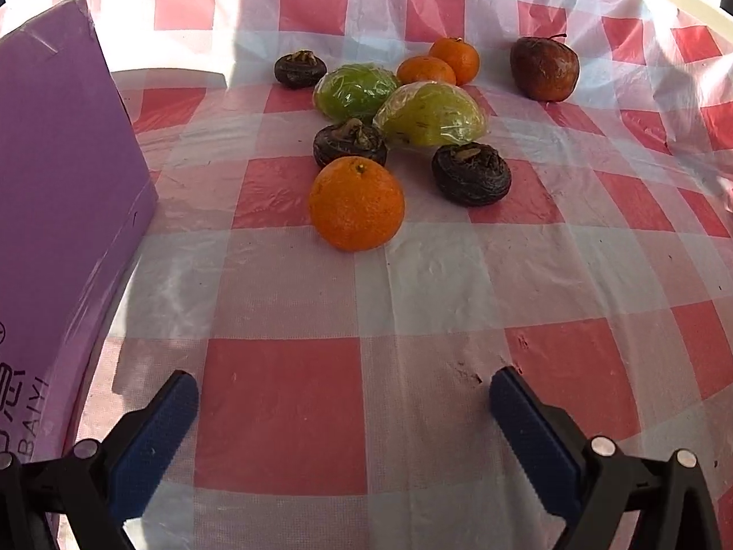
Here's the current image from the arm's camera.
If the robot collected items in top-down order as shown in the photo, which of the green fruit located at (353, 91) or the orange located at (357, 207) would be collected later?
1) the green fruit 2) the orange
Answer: 2)
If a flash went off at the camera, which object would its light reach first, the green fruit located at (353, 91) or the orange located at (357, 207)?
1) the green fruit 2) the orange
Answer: 2)
